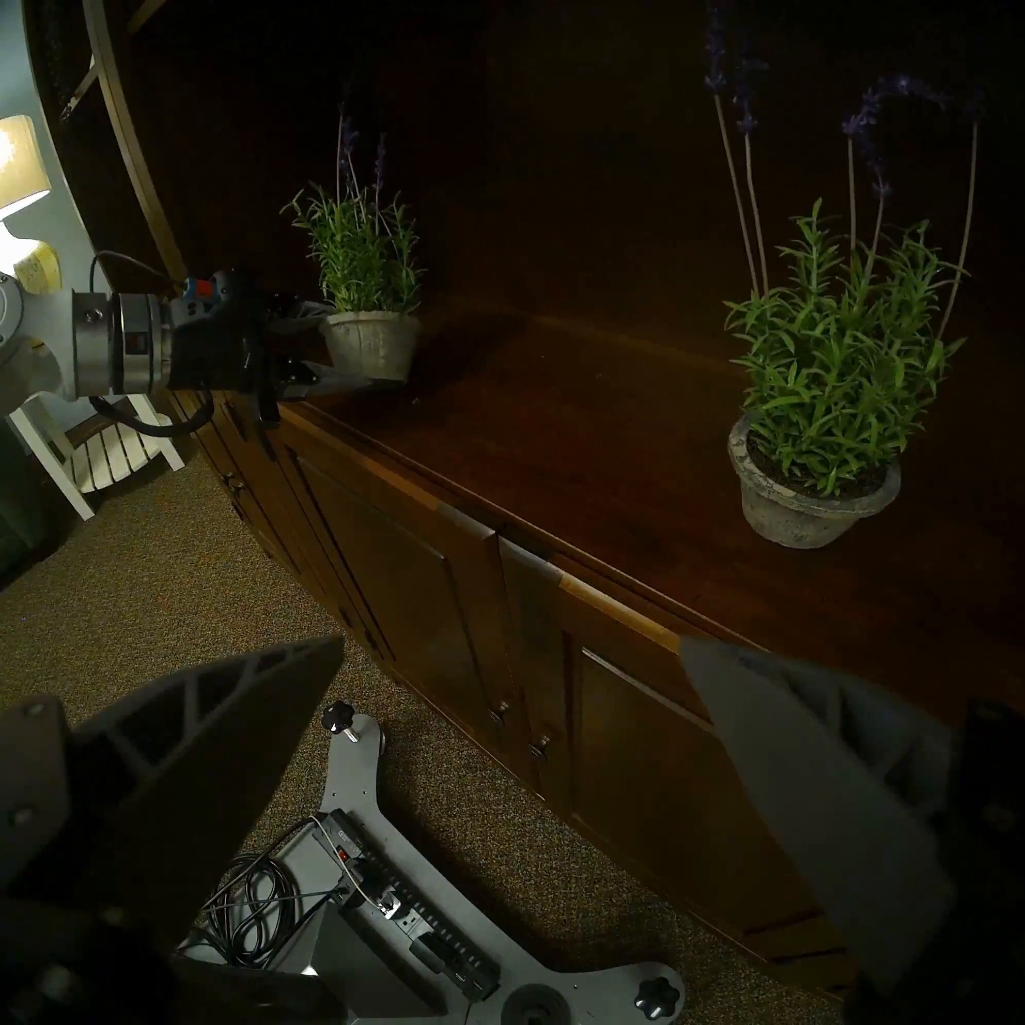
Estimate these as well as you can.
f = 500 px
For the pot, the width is 3.2 in.
